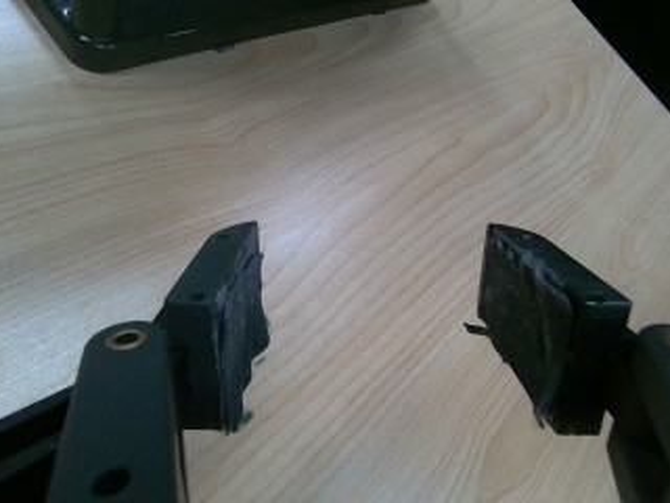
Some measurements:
What's the z-distance of the desk near column 95, row 158 from the camera? Tell me briefly.

6 in.

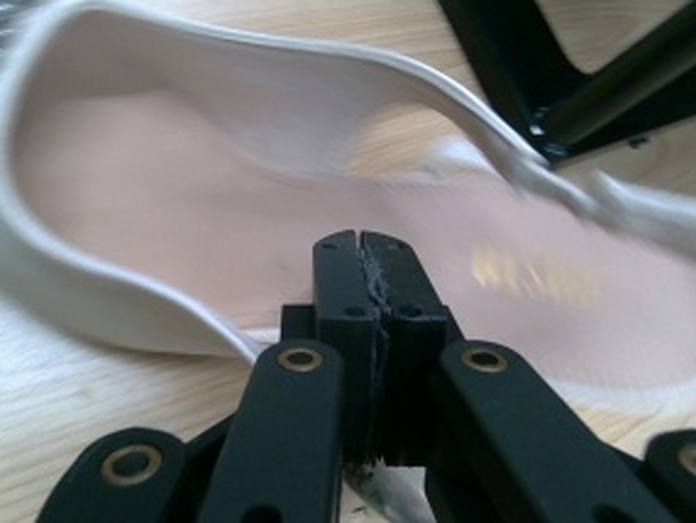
What's the z-distance of the sandal near column 277, row 206 from the camera? Tell me briefly.

7 in.

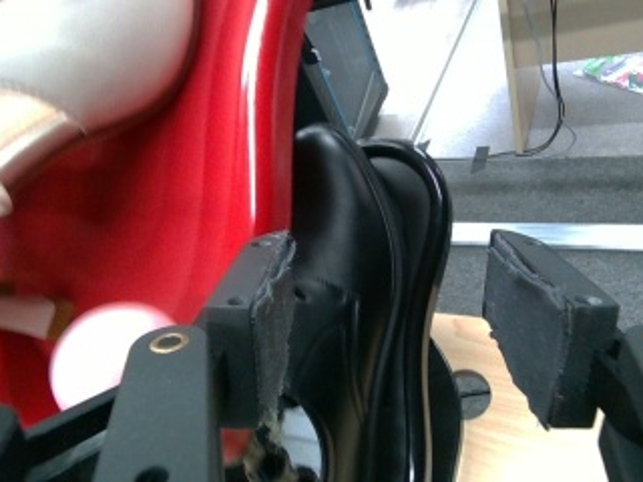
What's the z-distance of the pale wooden cabinet near column 633, row 31 from the camera? Tell me briefly.

44 in.

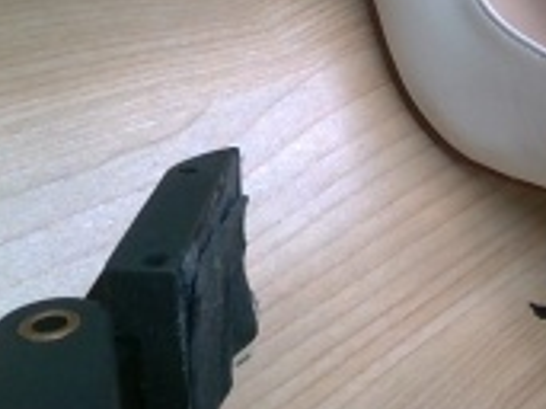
What's the z-distance of point column 282, row 87 from the camera? Tell me briefly.

7 in.

